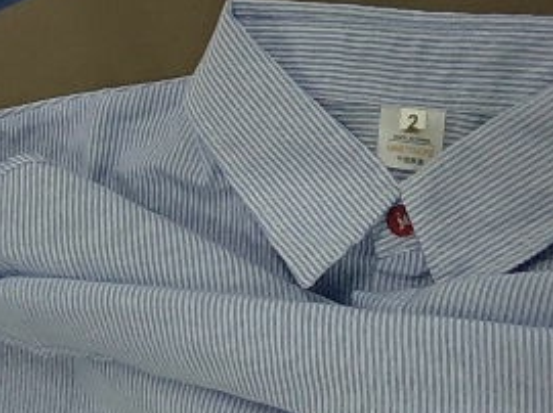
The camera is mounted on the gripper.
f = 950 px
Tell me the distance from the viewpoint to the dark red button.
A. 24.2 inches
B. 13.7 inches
B.
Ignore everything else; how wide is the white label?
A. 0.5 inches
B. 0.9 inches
B.
